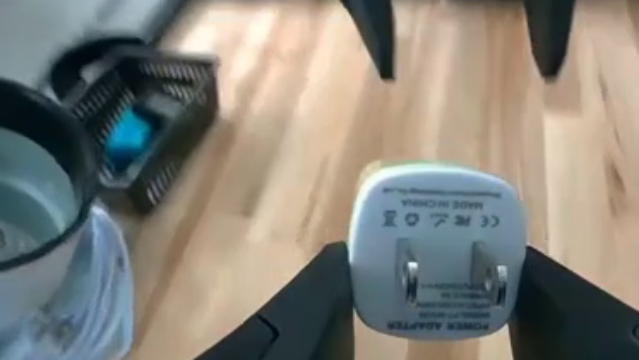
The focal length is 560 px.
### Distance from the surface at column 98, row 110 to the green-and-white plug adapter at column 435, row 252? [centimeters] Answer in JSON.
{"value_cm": 48.7}

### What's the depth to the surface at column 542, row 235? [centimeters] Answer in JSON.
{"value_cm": 38.9}

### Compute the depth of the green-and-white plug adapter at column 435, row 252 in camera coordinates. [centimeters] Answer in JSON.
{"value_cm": 10.1}

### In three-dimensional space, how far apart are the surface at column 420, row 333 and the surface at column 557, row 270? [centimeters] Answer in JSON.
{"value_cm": 2.8}

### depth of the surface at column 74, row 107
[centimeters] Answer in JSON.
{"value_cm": 51.0}

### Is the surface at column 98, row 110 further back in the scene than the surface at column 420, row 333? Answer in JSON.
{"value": true}

